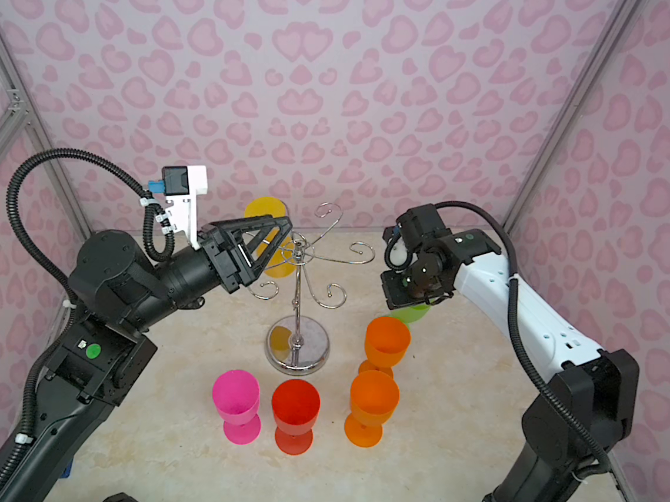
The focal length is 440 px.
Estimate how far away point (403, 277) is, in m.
0.751
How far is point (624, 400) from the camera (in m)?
0.472
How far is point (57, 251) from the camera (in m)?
1.125
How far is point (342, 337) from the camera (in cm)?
101.8
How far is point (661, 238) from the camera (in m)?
0.788
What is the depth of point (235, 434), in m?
0.870
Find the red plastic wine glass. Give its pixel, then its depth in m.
(296, 404), 0.761 m
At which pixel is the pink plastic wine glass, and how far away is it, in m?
(237, 395), 0.793 m
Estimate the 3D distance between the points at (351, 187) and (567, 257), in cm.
53.6
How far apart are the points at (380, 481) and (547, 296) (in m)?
0.657
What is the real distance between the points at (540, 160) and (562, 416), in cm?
84.6
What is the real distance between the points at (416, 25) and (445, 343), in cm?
67.5
